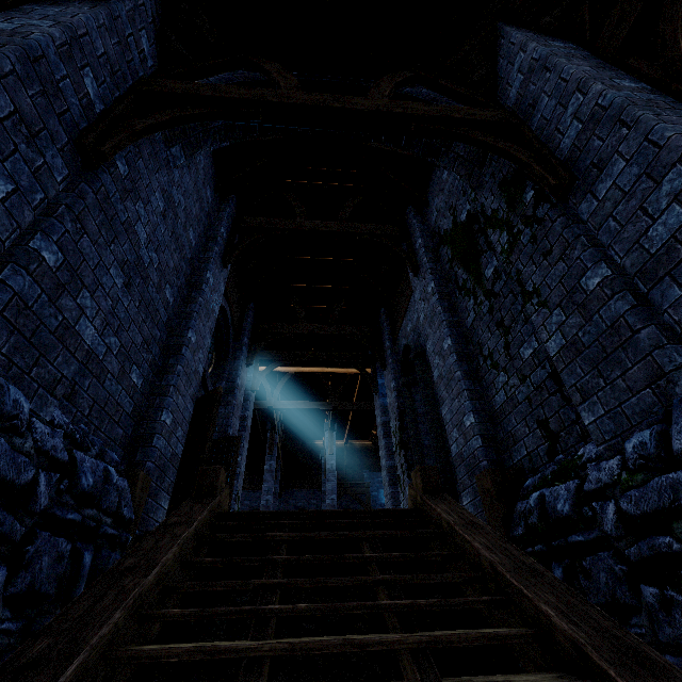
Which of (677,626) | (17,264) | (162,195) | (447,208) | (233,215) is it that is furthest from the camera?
(233,215)

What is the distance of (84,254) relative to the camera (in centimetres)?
298

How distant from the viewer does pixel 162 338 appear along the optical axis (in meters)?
5.26

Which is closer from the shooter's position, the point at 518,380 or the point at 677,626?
the point at 677,626

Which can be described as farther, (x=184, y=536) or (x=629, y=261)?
(x=184, y=536)

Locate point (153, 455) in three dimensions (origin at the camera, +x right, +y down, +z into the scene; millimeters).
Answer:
(-2440, 1495, 4449)

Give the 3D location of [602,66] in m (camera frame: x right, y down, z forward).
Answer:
(2.66, -2.79, 3.47)

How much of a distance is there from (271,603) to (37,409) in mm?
2256

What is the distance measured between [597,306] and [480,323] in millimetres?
2612

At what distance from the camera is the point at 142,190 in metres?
3.94

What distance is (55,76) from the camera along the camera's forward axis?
2.60 metres

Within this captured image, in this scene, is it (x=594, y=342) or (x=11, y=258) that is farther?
(x=594, y=342)

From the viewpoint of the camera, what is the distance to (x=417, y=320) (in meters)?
8.82

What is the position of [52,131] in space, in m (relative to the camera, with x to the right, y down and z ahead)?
(-2.18, -1.59, 2.58)

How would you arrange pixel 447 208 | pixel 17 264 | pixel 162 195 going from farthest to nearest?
pixel 447 208 > pixel 162 195 > pixel 17 264

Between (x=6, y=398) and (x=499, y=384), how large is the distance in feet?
17.0

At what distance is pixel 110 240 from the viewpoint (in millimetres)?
3350

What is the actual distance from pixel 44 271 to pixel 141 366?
2.31 metres

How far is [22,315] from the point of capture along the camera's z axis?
2359 millimetres

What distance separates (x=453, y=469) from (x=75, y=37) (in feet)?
24.3

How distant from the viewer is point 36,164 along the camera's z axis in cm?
244

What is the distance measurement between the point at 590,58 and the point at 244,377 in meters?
9.75

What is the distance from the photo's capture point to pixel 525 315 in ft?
14.3
